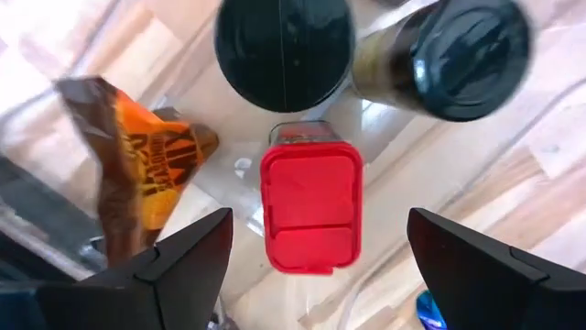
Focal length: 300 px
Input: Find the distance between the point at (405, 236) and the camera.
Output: 239 mm
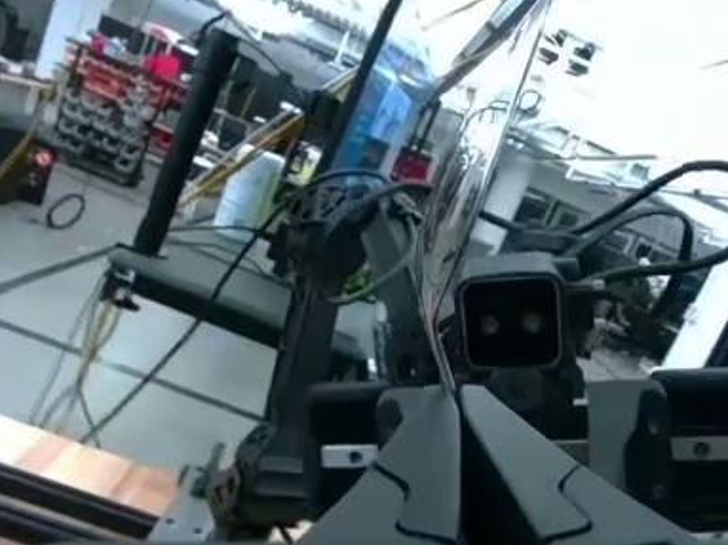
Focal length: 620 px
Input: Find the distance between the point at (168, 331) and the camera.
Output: 3347 mm
